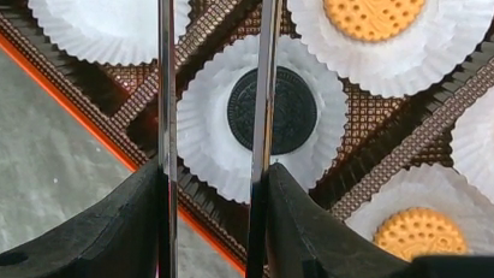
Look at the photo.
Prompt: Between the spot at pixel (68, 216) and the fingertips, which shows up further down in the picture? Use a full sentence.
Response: The spot at pixel (68, 216) is further down in the picture.

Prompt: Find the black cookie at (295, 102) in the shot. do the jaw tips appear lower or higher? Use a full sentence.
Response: In the shot, the jaw tips appear lower than the black cookie at (295, 102).

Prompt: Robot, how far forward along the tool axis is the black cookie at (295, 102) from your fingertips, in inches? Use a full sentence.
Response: Only counting the approach direction, the black cookie at (295, 102) is forward of the fingertip plane by 3.1 inches.

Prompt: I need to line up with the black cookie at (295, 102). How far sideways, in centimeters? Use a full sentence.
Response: With respect to the gripper tips, the lateral displacement of the black cookie at (295, 102) is 3.8 centimeters to the right.

